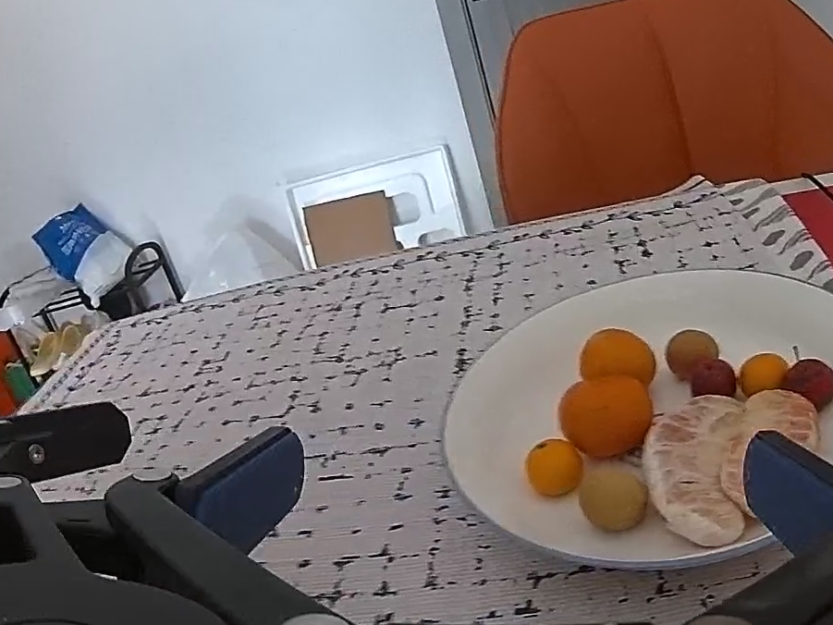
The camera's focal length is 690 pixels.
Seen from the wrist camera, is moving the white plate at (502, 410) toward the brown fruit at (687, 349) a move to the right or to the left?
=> right
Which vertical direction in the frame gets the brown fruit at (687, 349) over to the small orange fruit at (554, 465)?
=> down
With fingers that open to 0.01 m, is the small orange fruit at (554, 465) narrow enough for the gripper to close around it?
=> nope
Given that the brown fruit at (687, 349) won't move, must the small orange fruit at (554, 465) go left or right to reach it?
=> right
